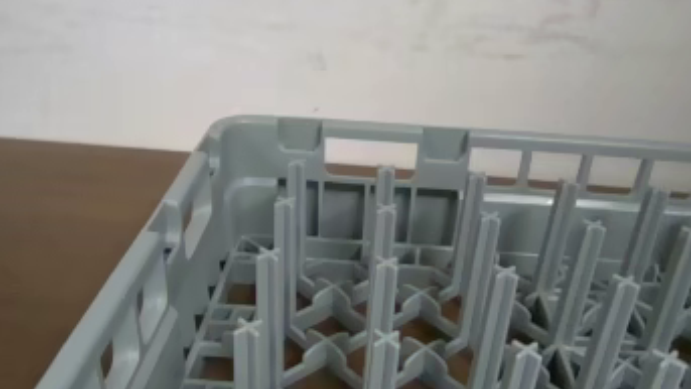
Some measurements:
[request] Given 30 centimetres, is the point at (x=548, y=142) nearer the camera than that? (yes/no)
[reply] No.
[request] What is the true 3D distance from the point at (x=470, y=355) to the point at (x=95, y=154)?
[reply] The distance is about 426 millimetres.
